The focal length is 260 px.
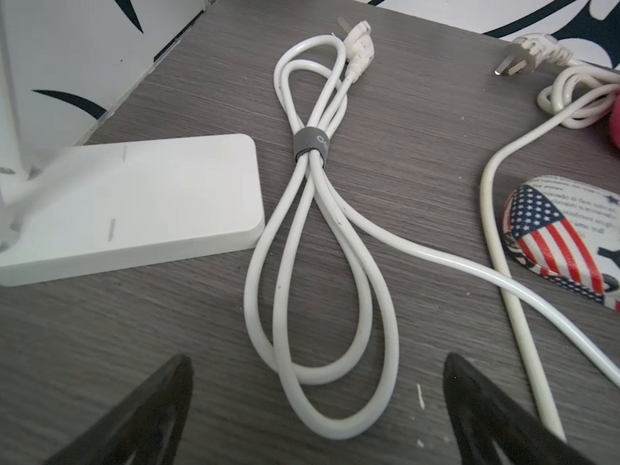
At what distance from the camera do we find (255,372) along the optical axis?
0.12 metres

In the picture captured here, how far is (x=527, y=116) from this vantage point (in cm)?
23.8

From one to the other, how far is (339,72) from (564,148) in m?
0.20

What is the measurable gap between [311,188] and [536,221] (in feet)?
0.43

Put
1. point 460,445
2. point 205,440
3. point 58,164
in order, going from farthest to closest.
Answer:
point 58,164
point 205,440
point 460,445

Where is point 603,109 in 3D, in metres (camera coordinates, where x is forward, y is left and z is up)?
(0.227, -0.263, 0.104)

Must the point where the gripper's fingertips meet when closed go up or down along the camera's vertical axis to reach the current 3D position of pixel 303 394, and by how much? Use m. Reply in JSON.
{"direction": "down", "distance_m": 0.018}

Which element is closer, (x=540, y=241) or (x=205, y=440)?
(x=205, y=440)

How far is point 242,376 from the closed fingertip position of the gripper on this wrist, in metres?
0.04

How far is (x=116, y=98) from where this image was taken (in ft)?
0.82

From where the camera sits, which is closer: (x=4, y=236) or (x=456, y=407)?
(x=456, y=407)

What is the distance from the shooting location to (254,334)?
0.411 feet

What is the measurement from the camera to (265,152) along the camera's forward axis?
182 mm

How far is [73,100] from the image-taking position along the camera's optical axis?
0.719 ft

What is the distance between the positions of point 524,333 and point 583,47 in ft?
1.28

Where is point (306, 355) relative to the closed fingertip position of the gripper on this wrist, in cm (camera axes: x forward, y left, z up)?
(3.2, 0.2, -0.9)

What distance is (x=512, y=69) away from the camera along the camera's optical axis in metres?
0.26

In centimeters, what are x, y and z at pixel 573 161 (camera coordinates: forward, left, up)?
(21.4, -22.1, 5.6)

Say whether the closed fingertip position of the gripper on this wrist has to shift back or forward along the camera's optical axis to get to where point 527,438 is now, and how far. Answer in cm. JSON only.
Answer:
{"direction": "back", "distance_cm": 3.6}

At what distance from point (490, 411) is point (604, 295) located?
13.9 cm

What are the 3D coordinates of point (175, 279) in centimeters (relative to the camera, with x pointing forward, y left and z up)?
(13.8, 7.1, -2.3)

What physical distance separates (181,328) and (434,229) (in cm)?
15.7

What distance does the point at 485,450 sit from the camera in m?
0.08

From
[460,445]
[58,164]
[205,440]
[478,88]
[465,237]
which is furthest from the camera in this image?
[478,88]

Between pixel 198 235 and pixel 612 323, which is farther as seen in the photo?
pixel 612 323

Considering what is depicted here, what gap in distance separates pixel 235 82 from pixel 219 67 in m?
0.03

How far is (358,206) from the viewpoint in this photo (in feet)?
0.56
